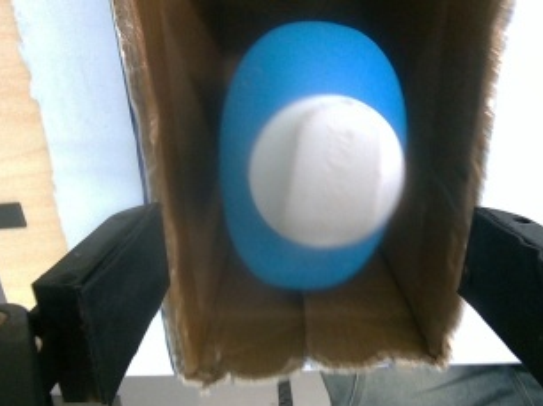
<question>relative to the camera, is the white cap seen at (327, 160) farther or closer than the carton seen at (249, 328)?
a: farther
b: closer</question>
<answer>b</answer>
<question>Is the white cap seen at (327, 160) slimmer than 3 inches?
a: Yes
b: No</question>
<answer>a</answer>
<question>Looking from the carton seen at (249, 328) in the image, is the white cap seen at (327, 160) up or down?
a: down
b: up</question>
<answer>b</answer>
